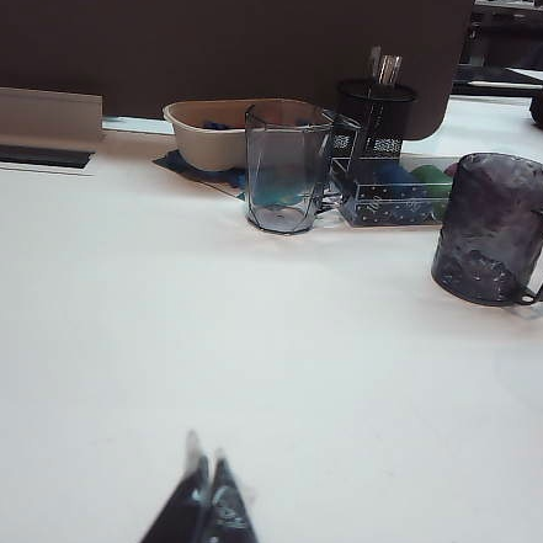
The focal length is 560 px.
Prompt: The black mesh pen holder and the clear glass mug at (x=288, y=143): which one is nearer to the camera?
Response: the clear glass mug

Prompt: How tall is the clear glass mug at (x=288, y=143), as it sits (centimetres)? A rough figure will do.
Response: 9 centimeters

